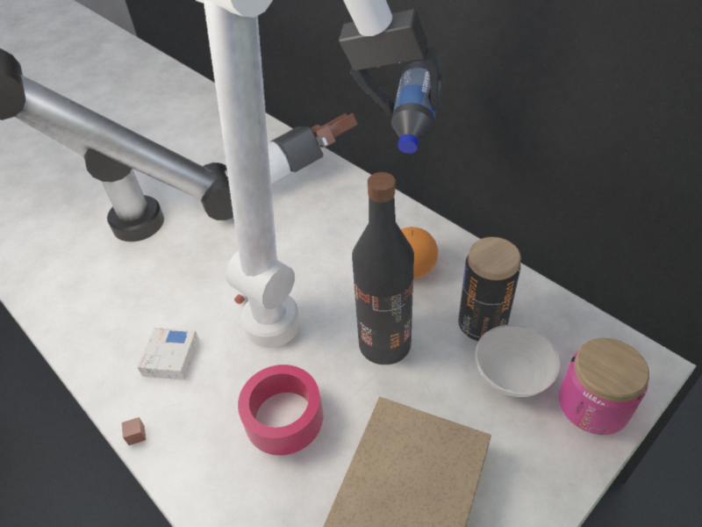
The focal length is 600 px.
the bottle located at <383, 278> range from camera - 0.70 m
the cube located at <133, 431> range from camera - 0.76 m
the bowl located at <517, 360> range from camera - 0.83 m
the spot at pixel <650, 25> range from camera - 0.83 m
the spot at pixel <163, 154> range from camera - 0.94 m
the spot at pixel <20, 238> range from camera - 1.06 m
